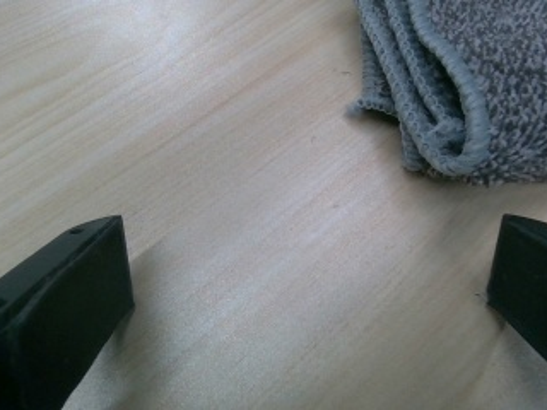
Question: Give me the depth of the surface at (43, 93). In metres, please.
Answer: 0.127 m

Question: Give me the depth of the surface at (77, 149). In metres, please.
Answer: 0.116 m

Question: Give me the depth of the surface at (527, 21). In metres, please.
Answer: 0.111 m

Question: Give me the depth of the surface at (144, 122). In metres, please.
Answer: 0.122 m

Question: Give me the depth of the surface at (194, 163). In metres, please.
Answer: 0.115 m

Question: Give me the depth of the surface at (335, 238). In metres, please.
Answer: 0.105 m

